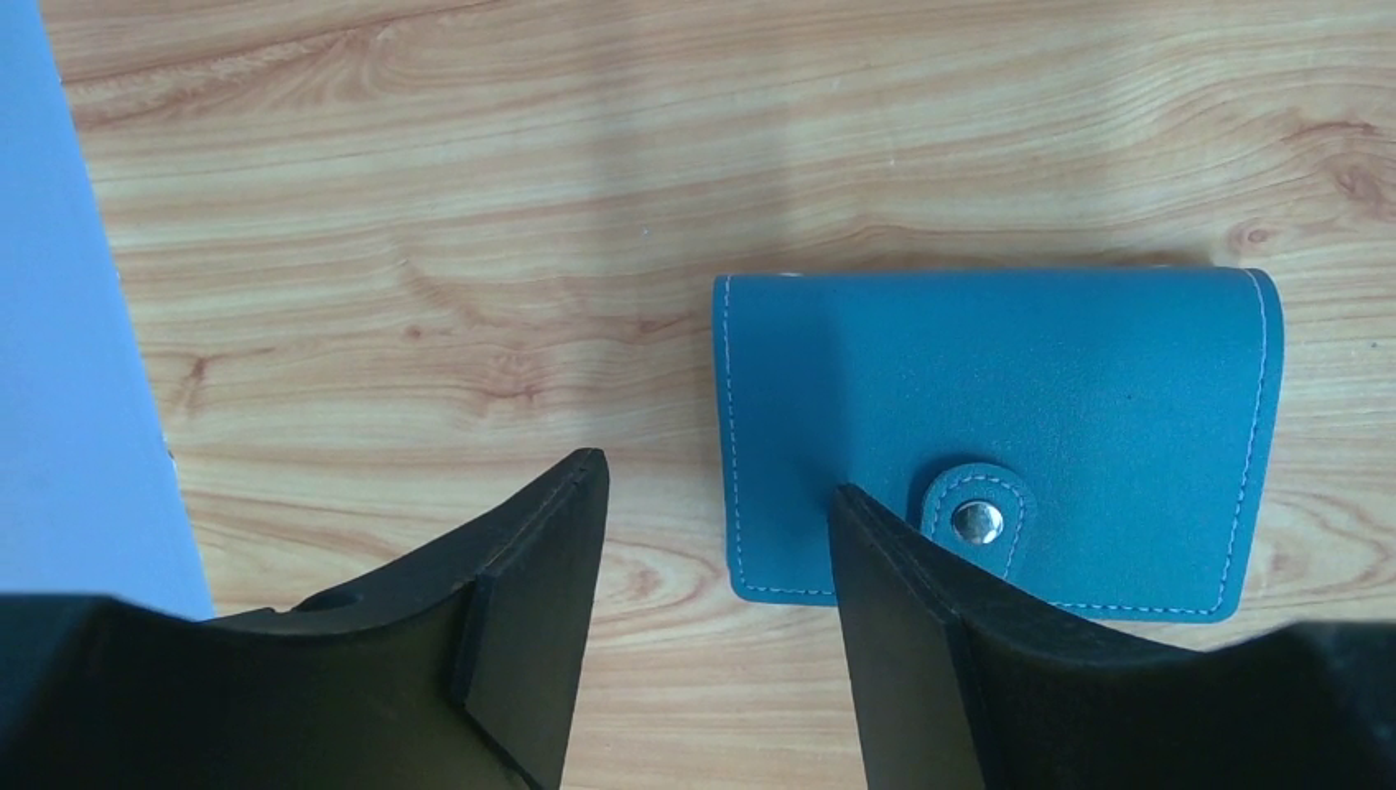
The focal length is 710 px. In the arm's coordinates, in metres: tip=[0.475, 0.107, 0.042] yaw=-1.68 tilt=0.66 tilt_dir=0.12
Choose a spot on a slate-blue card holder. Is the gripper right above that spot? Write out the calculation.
Slate-blue card holder: at (1054, 394)
Going straight down, the gripper lands at: (710, 486)
Offset right in the image ≈ 0.066 m
Offset up in the image ≈ 0.024 m
Image right, in the arm's axes = (cos(yaw), sin(yaw)) = (cos(-1.68), sin(-1.68)) = (-0.109, -0.994)
Image up, in the arm's axes = (-sin(yaw), cos(yaw)) = (0.994, -0.109)
Move = offset right * image right + offset up * image up = 0.066 * (-0.109, -0.994) + 0.024 * (0.994, -0.109) = (0.017, -0.068) m
Goal = tip + move = (0.475, 0.107) + (0.017, -0.068) = (0.492, 0.039) m
Length of the move = sqrt(0.017^2 + (-0.068)^2) = 0.070 m
Lined up (within 0.02 m)? 0.070 >= 0.02, so no
